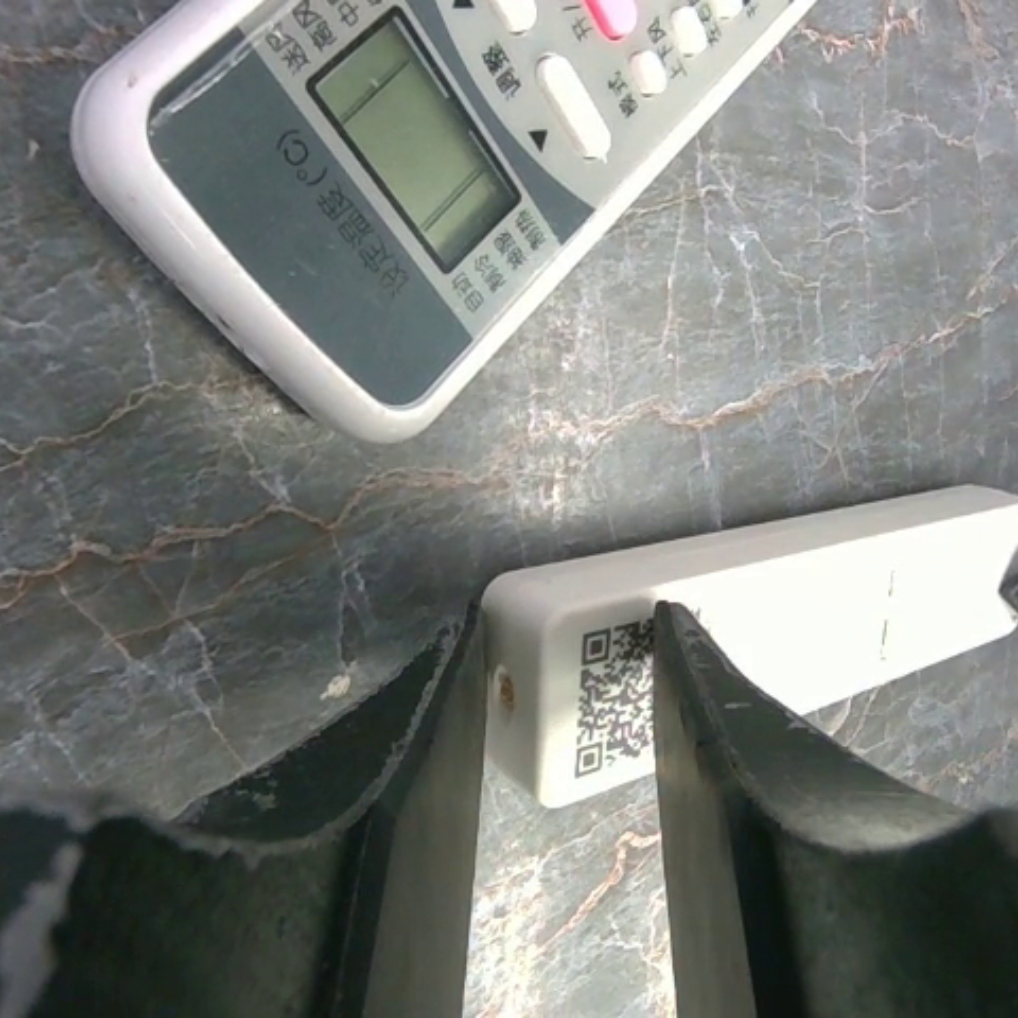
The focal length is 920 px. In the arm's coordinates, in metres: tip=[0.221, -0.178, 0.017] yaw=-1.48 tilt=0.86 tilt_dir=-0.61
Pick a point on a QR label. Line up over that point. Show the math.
QR label: pixel (613, 647)
Spot straight below the gripper: (568, 626)
Gap right in the picture ≈ 0.003 m
Gap up in the picture ≈ -0.002 m
Picture right, in the arm's axes = (cos(yaw), sin(yaw)) = (cos(-1.48), sin(-1.48)) = (0.091, -0.996)
Picture up, in the arm's axes = (-sin(yaw), cos(yaw)) = (0.996, 0.091)
Move = gap right * picture right + gap up * picture up = 0.003 * (0.091, -0.996) + (-0.002) * (0.996, 0.091) = (-0.002, -0.003) m
Goal = tip + move = (0.221, -0.178) + (-0.002, -0.003) = (0.219, -0.181) m
Distance to move = sqrt((-0.002)^2 + (-0.003)^2) = 0.004 m
Lined up already (within 0.02 m)? 0.004 < 0.02, so yes
